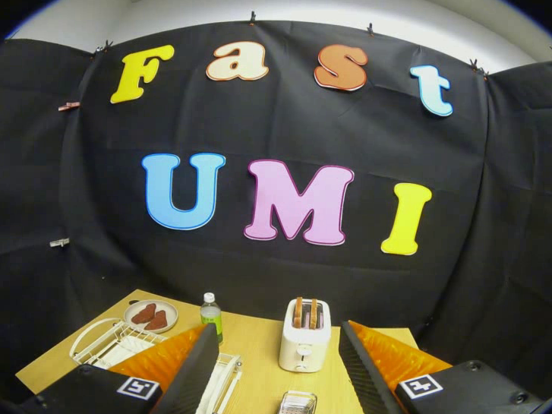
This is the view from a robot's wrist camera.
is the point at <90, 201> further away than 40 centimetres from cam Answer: Yes
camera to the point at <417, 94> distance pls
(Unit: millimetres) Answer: 728
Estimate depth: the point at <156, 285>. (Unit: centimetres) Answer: 92.6
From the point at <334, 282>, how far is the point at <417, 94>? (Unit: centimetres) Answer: 87.8
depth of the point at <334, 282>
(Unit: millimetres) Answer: 853
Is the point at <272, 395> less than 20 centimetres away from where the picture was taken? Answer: No
